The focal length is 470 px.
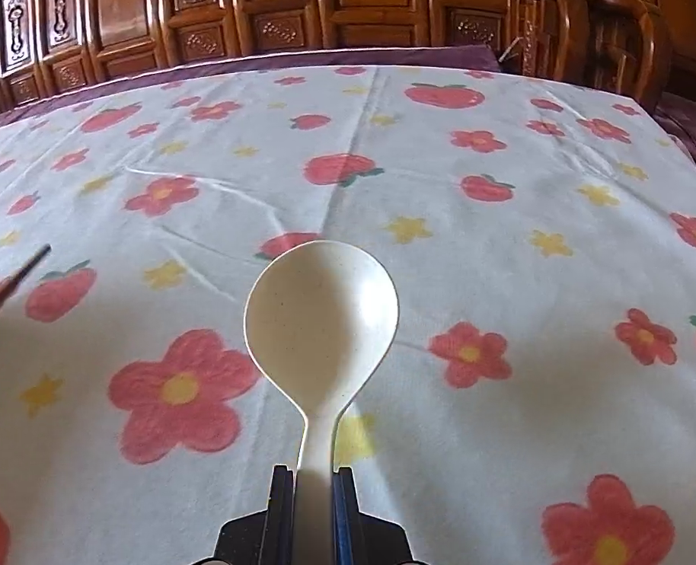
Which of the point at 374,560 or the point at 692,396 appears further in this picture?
the point at 692,396

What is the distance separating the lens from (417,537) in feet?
0.440

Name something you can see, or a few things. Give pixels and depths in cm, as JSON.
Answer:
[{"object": "white plastic spoon", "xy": [322, 318], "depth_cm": 16.5}]

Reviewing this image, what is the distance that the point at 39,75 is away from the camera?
3.978ft

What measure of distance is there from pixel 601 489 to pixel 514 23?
3.564ft

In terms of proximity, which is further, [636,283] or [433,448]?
[636,283]

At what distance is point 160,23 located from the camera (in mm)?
1106

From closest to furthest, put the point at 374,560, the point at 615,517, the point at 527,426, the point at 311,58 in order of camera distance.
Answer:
the point at 374,560 → the point at 615,517 → the point at 527,426 → the point at 311,58

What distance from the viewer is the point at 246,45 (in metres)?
1.119

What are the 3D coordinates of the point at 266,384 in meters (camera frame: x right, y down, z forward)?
(-0.033, 0.041, 0.185)

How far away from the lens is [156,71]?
1.114m

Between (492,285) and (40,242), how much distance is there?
30.3 cm

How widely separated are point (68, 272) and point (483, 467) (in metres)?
0.258

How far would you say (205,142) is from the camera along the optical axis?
0.383 m

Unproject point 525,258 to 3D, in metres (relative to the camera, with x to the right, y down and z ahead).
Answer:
(0.094, -0.015, 0.240)

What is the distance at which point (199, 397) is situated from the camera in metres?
0.181

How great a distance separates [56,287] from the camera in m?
0.248

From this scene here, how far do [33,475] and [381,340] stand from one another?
15.4 cm
